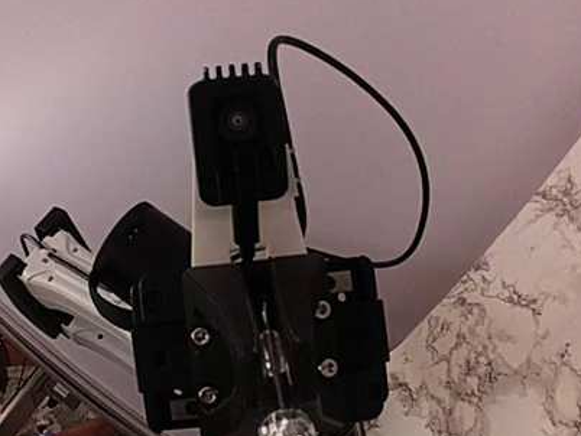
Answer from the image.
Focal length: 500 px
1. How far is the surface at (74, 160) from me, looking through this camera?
The distance between the lens and the surface at (74, 160) is 66.0 cm.
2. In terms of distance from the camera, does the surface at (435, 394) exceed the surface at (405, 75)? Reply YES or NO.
NO
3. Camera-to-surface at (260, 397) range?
The distance from the camera to the surface at (260, 397) comes out to 11.1 cm.
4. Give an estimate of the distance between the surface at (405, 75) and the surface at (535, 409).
The 3D distance between the surface at (405, 75) and the surface at (535, 409) comes to 45.4 cm.
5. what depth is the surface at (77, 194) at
The z-distance from the camera to the surface at (77, 194) is 66.7 cm.
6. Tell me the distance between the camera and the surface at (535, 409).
The surface at (535, 409) sits 34.0 cm from the camera.
